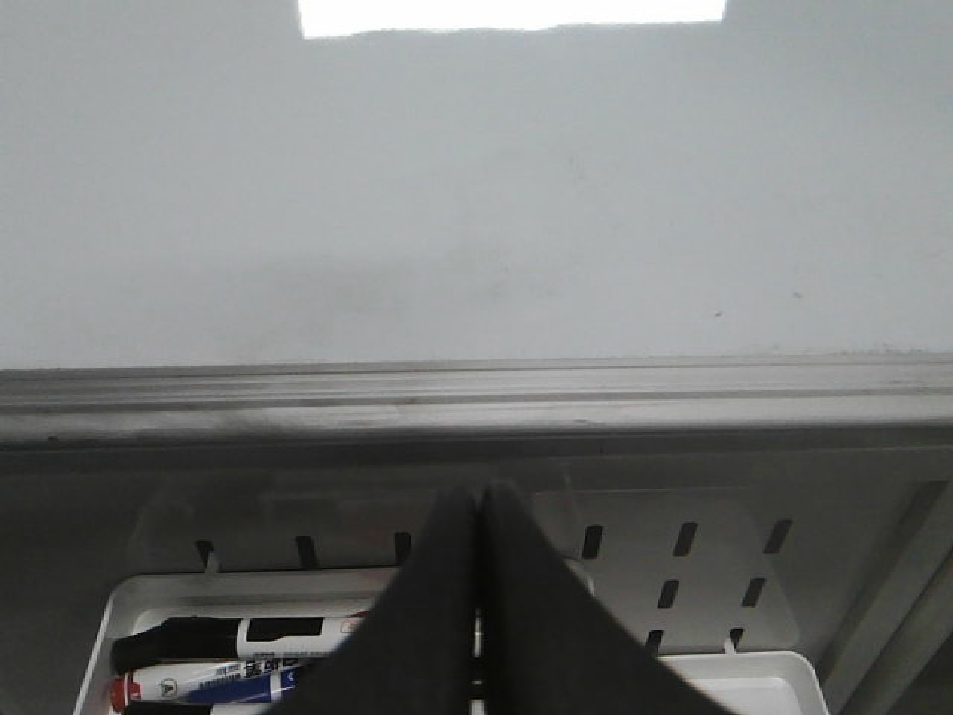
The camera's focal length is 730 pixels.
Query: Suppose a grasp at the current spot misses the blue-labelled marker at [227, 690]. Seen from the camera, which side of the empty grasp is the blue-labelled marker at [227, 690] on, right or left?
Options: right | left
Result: left
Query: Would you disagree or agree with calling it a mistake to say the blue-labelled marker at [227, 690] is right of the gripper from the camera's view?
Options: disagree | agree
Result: agree
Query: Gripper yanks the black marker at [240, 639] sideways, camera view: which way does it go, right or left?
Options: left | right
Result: right
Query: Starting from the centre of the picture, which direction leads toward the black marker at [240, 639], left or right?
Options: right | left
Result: left
